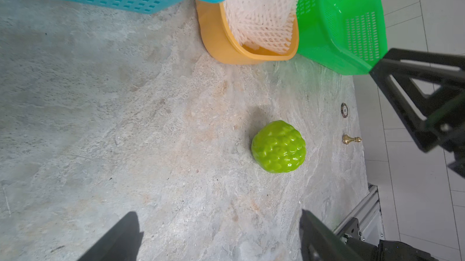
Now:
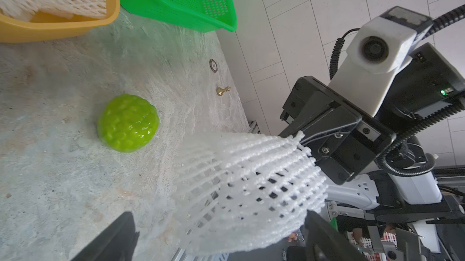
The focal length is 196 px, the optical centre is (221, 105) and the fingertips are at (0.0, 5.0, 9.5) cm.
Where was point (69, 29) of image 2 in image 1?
[262, 60]
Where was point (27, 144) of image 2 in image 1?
[213, 137]
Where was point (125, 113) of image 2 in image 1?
[284, 140]
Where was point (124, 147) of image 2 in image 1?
[271, 167]
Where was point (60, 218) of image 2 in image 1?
[216, 204]
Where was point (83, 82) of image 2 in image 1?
[250, 100]
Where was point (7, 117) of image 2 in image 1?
[209, 114]
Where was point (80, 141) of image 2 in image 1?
[238, 147]
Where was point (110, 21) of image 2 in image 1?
[289, 57]
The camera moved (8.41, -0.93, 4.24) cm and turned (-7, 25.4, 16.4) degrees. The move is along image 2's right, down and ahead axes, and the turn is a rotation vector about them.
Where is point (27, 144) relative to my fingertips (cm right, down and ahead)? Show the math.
In image 1: (213, 137)
Lens distortion: small
Corrected for the turn = (213, 137) rotated by (7, -25.4, -16.4) degrees = (127, 129)
Parallax in x = 127 - 27 = 100 px
Pixels from centre = 127 - 221 = -94 px
Depth = (focal length * move right - pixels from centre * move ahead) / parallax = (196 * 8.41 - (-94) * 4.24) / 100 = (1648.36 - (-398.56)) / 100 = 2046.92 / 100 = 20.5 cm
Right of the camera ~ -20.3 cm
Down from the camera ~ 3.8 cm
From the fingertips = (right, down, depth) - fingertips = (-20.3, 3.8, 20.5) - (0.0, 5.0, 9.5) = (-20.3, -1.2, 11.0) cm
Between the fingers? no
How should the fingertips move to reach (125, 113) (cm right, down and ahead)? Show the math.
In image 1: (284, 140)
Lens distortion: small
Corrected for the turn = (284, 140) rotated by (7, -25.4, -16.4) degrees = (199, 109)
Parallax in x = 199 - 125 = 74 px
Pixels from centre = 199 - 221 = -22 px
Depth = (focal length * move right - pixels from centre * move ahead) / parallax = (196 * 8.41 - (-22) * 4.24) / 74 = (1648.36 - (-93.28)) / 74 = 1741.64 / 74 = 23.5 cm
Right of the camera ~ -11.5 cm
Down from the camera ~ 0.8 cm
From the fingertips = (right, down, depth) - fingertips = (-11.5, 0.8, 23.5) - (0.0, 5.0, 9.5) = (-11.5, -4.2, 14.0) cm
Between the fingers? no
